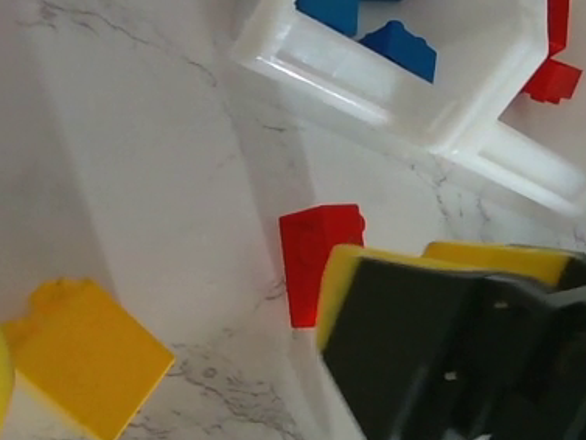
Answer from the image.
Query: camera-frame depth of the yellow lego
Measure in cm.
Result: about 17.5 cm
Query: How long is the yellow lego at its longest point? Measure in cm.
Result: about 4.7 cm
